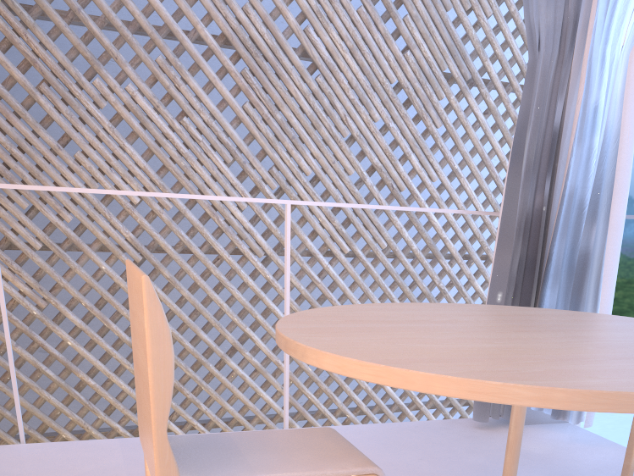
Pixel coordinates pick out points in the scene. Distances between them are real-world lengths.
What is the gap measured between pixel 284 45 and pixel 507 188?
186cm

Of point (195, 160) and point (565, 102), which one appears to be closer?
point (565, 102)

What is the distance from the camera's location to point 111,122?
10.1 ft

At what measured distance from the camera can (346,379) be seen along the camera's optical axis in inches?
140

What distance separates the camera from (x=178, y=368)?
4.40 meters

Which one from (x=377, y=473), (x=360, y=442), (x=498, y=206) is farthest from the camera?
(x=498, y=206)

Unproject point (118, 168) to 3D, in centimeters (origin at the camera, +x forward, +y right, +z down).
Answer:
(303, -76, -24)

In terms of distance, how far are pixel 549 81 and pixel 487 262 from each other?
2.28 m

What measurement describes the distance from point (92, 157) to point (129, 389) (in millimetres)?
894

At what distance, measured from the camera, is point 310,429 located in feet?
2.73

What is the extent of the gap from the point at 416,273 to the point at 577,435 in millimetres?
2024

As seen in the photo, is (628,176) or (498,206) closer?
(628,176)

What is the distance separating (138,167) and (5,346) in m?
0.89

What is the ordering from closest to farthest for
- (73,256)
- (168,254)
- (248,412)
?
(168,254) < (73,256) < (248,412)

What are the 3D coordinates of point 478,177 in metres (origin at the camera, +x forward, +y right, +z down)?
(3.73, 0.79, -0.27)

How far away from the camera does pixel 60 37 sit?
421 centimetres

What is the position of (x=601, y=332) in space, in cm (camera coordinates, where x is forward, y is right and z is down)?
(89, 36, 11)

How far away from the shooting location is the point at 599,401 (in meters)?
0.55

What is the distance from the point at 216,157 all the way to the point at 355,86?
69cm

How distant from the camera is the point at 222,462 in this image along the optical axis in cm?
70

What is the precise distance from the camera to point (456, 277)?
3709 mm

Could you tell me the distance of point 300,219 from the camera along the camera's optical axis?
3.42 meters

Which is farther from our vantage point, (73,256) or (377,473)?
(73,256)
